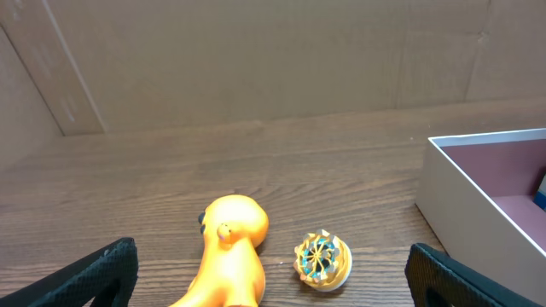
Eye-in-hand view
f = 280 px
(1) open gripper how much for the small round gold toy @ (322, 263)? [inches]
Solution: ~1.9 in
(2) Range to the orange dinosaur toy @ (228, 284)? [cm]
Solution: ~20.2 cm
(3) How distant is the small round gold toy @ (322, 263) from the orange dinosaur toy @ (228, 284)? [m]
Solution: ~0.088 m
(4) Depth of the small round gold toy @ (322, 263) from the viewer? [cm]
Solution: ~24.5 cm
